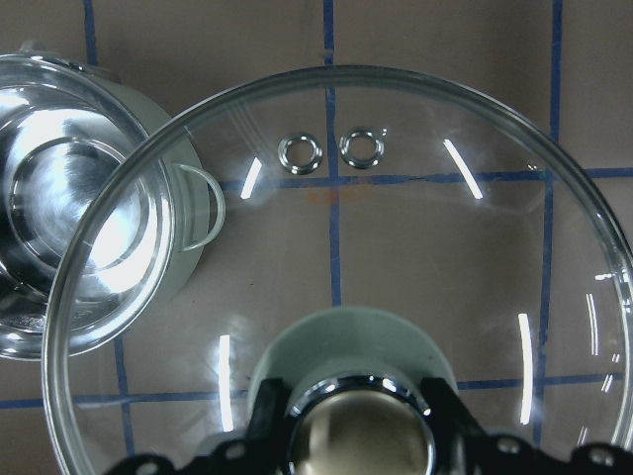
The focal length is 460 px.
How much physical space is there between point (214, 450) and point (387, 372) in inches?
1.95

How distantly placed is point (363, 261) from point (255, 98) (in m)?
0.338

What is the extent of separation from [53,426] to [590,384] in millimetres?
489

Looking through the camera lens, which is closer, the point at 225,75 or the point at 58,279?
the point at 58,279

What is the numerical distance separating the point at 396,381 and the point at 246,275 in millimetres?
391

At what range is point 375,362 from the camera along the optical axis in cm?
13.5

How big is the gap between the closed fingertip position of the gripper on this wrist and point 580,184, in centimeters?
12.2

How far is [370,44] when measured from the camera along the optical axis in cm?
47.1

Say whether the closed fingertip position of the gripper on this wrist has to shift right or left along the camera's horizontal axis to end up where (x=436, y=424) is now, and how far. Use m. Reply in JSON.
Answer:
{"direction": "right", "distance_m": 0.022}

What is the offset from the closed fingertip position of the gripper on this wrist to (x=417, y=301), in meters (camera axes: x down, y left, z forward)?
(0.014, -0.095, 0.350)

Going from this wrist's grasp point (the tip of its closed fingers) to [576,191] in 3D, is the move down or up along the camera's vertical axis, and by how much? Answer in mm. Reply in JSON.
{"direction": "up", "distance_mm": 77}

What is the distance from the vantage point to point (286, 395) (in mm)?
147

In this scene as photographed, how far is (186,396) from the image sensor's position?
511 millimetres

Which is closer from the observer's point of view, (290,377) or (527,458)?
(527,458)

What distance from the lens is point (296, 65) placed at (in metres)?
0.472

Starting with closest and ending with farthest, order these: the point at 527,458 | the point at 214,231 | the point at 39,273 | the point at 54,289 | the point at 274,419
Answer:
the point at 527,458 < the point at 274,419 < the point at 54,289 < the point at 214,231 < the point at 39,273

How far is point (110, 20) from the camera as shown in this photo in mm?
462

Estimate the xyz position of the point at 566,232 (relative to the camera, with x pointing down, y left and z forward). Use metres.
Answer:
(-0.003, -0.254, 0.476)

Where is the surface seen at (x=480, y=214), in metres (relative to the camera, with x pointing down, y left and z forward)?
(-0.022, -0.168, 0.486)

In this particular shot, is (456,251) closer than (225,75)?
No

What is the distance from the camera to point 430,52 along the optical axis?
0.473 meters

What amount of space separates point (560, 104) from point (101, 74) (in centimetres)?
45.0

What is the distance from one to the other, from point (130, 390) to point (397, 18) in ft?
1.625

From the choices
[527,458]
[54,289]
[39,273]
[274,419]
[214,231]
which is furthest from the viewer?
[39,273]

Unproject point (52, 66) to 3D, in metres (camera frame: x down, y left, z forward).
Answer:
(-0.129, 0.207, 0.349)

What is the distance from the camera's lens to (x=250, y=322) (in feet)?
1.655

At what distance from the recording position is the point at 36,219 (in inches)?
17.63
